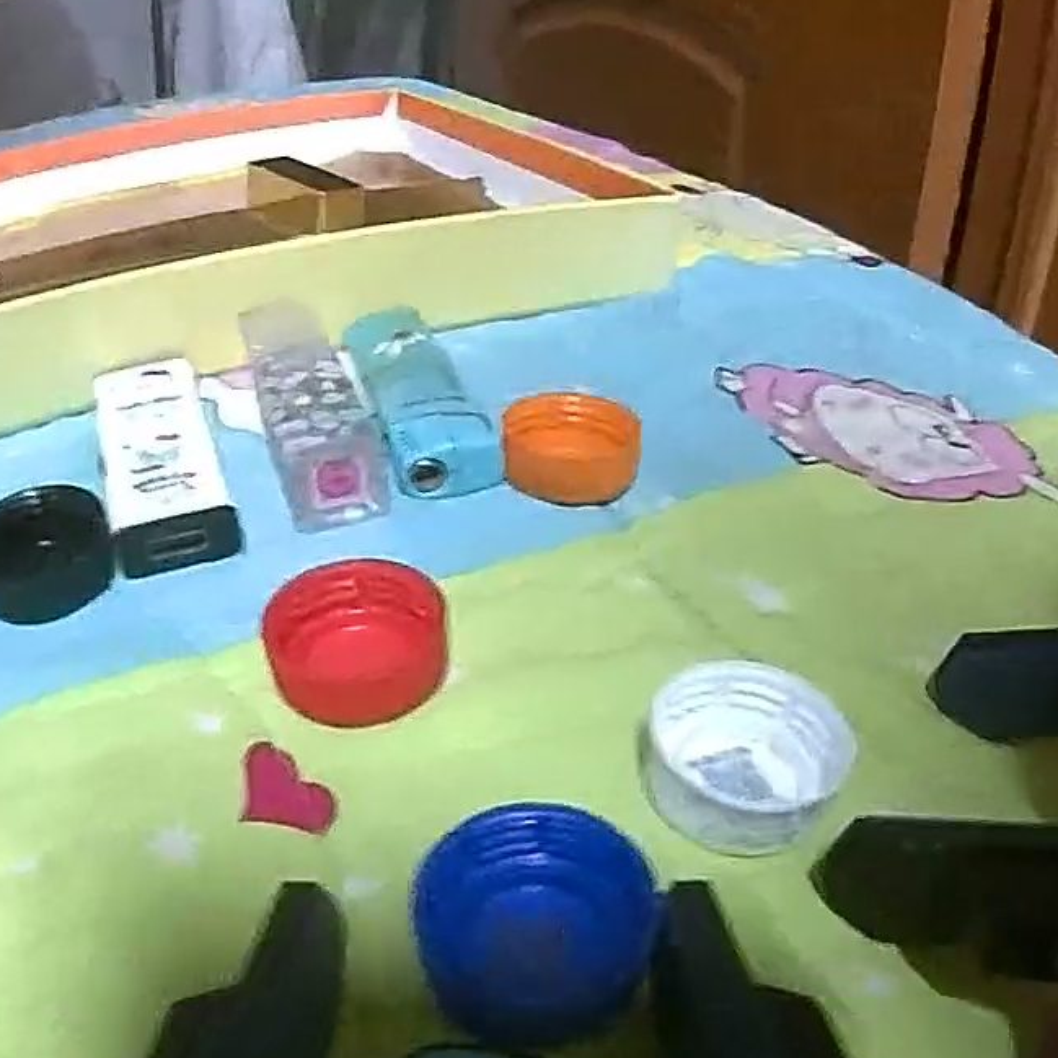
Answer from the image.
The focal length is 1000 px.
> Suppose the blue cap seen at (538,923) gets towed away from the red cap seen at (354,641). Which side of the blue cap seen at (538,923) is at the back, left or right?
left
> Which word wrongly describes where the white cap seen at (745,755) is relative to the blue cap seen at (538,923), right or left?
left
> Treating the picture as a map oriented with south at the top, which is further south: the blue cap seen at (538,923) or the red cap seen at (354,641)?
the red cap
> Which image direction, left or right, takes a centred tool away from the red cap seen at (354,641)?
right
